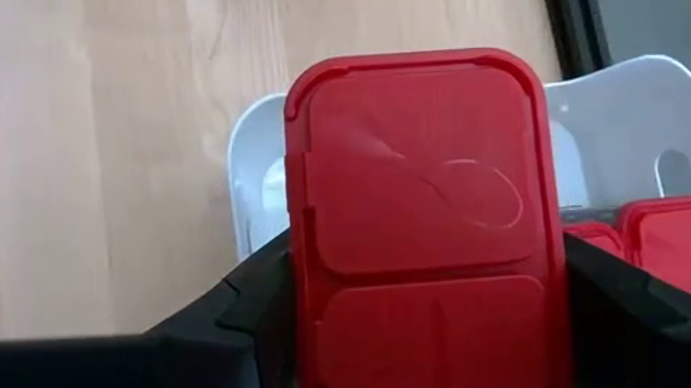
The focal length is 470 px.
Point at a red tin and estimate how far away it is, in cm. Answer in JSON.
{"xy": [417, 238], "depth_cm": 7.5}
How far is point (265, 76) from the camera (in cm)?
24.2
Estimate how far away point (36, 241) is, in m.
0.208
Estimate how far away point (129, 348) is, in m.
0.036
